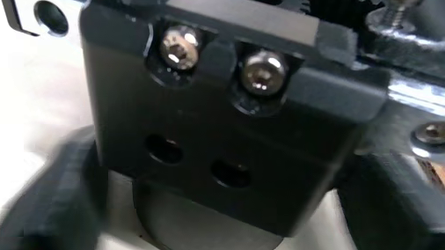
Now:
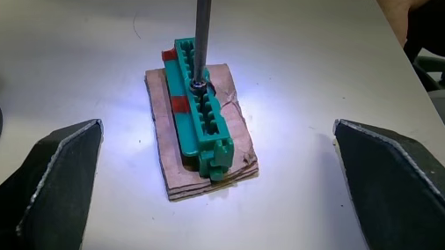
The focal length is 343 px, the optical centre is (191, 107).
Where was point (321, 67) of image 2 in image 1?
out of view
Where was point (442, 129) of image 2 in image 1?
out of view
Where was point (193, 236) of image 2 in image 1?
out of view
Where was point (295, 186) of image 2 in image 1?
out of view
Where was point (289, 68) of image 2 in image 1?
out of view
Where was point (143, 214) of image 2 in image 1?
out of view
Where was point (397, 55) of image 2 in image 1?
out of view
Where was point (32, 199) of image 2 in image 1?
on the gripper
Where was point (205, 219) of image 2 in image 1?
out of view
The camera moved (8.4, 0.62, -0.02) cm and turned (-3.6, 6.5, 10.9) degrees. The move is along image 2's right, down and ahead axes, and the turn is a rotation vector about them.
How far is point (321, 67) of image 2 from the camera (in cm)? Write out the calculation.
Match in image 1: out of view, so can't triangulate
Depth: about 13.1 cm
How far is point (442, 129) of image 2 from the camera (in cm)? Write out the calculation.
Match in image 1: out of view, so can't triangulate
Depth: about 11.1 cm
